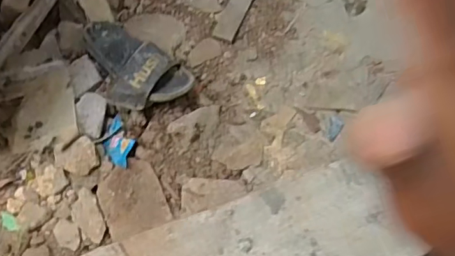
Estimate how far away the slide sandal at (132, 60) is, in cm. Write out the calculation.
Edge pixels: (87, 24), (177, 98)
Actual size: about 22.0 cm
Size in the image = sqrt((177 - 87)^2 + (98 - 24)^2) = 117 px
Focal length: about 480 px
Distance from the camera = focal length * actual size / size in the image = 480 * 22.0 / 117 = 90.3 cm
